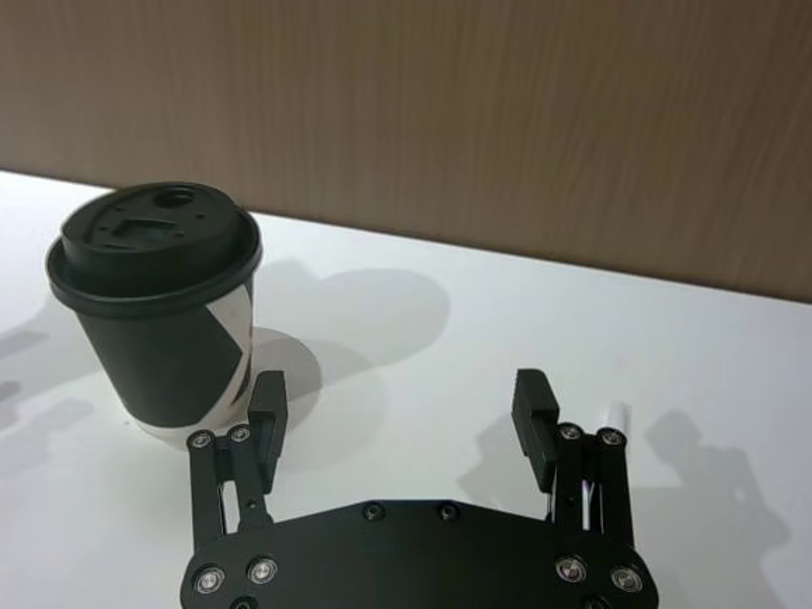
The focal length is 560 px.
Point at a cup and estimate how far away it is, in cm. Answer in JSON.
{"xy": [153, 264], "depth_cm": 21.8}
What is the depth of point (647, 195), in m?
0.372
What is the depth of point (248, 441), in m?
0.147
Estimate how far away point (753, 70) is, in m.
0.315
